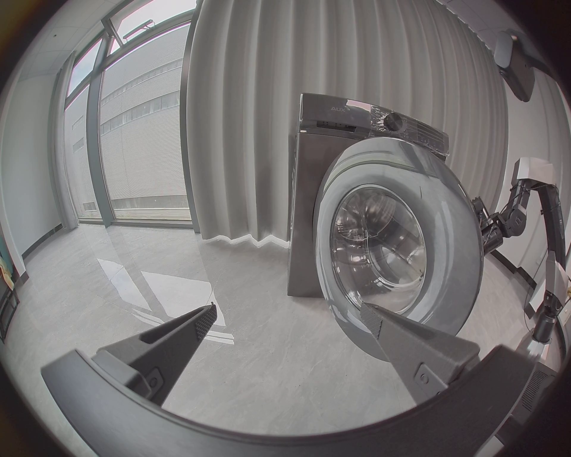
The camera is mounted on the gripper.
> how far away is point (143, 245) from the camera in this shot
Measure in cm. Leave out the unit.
103.2
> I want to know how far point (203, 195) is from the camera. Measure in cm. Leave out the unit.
102.2
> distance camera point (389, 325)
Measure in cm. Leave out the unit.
6.4
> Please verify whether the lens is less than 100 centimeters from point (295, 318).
yep
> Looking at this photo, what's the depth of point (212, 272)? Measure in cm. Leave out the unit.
86.9
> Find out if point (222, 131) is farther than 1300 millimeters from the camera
nope
